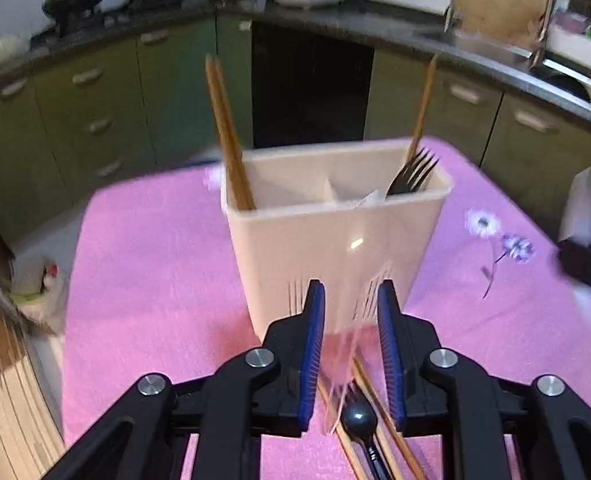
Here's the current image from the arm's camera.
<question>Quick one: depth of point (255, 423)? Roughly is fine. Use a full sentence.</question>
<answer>The depth of point (255, 423) is 73 millimeters.</answer>
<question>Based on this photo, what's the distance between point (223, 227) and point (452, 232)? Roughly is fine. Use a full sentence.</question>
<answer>Measured in 3D, the distance from point (223, 227) to point (452, 232) is 280 millimeters.</answer>
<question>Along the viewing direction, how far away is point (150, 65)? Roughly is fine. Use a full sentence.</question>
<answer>In camera coordinates, point (150, 65) has a depth of 1304 millimeters.</answer>
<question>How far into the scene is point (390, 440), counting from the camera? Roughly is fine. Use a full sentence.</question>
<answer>Measured from the camera, point (390, 440) is 240 millimeters away.</answer>
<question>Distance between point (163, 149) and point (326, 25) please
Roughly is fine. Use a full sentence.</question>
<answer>A straight line from point (163, 149) to point (326, 25) would be 1024 millimeters long.</answer>
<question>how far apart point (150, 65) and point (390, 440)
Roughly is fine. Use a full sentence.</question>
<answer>In the real scene, point (150, 65) and point (390, 440) are separated by 1570 millimeters, point to point.</answer>
